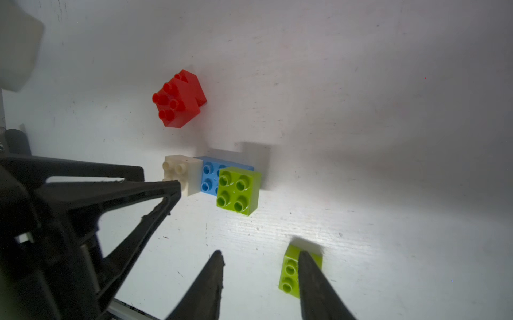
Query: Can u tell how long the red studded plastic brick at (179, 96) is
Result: 5.1 cm
